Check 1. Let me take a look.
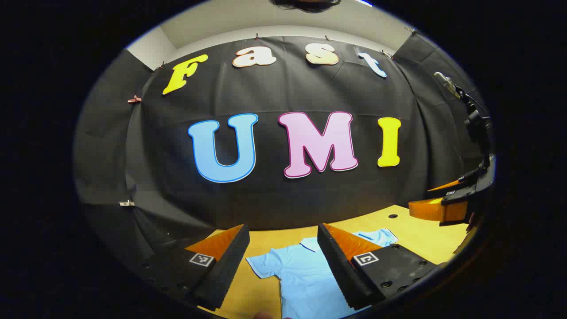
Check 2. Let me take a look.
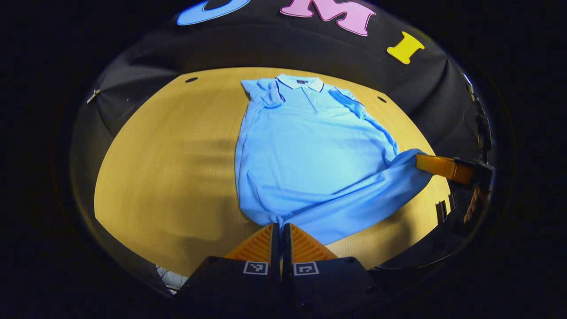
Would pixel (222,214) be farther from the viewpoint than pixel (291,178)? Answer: no
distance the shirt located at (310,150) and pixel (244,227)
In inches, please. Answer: 6.7 in
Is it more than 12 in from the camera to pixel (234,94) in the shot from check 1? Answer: yes
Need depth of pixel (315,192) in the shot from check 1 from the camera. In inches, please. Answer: 24.7 in
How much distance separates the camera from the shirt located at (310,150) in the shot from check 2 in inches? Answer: 9.4 in
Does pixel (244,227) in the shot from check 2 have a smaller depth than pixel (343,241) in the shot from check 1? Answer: no
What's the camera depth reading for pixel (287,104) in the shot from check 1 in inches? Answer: 23.3 in
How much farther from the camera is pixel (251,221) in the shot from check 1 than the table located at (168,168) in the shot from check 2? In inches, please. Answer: 18.7 in
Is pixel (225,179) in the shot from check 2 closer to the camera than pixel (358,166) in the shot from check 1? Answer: yes
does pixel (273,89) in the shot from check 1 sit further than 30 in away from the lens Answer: no
